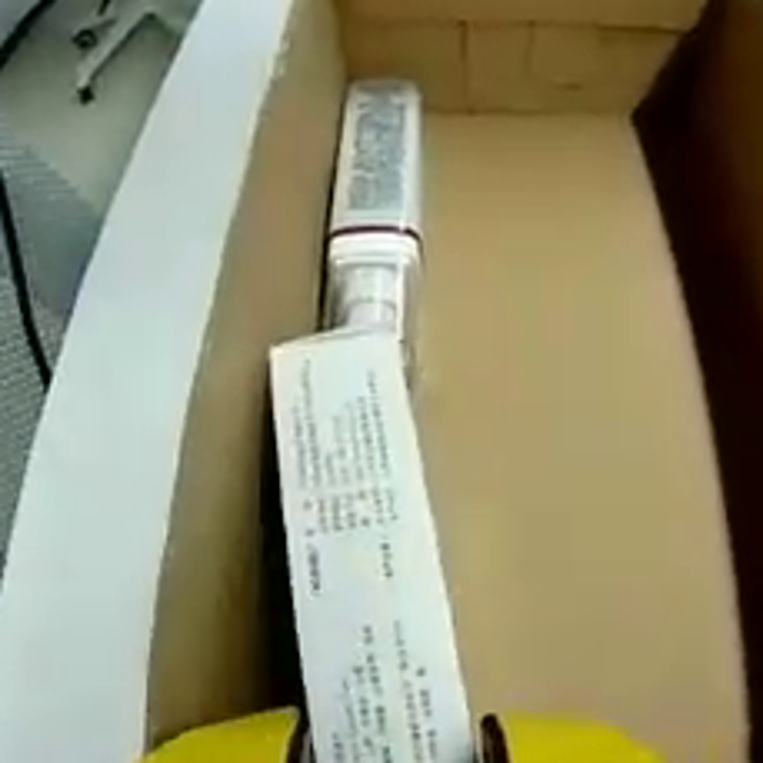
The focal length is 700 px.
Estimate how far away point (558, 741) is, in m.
0.096
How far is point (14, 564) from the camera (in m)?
0.194
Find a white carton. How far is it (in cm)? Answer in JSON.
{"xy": [368, 578], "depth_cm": 12.4}
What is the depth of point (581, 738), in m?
0.096
